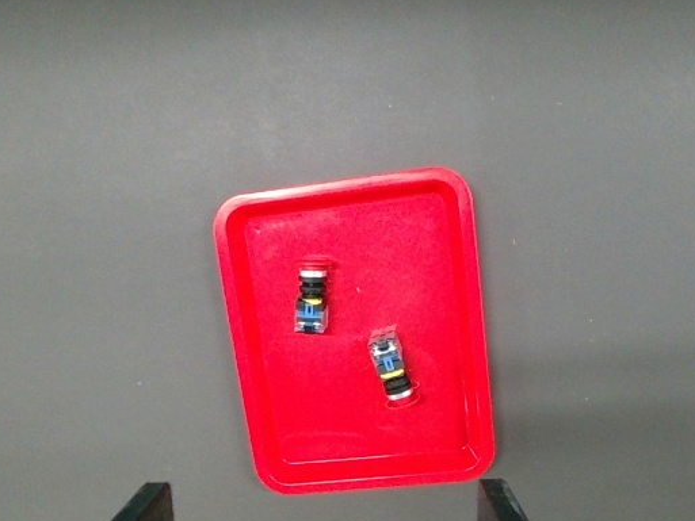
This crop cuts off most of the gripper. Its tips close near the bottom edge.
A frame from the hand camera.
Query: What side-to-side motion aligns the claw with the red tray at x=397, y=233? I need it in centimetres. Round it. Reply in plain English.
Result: The lateral offset of the red tray at x=397, y=233 from the gripper fingertips is 5 cm to the right.
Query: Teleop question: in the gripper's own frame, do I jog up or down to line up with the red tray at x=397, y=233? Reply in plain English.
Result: In the tool frame, pointing straight at the red tray at x=397, y=233 requires the gripper to move up.
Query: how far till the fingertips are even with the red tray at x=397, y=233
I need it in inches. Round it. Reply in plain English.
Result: Moving straight along its axis, the tool tip reaches the level of the red tray at x=397, y=233 after 16 in.
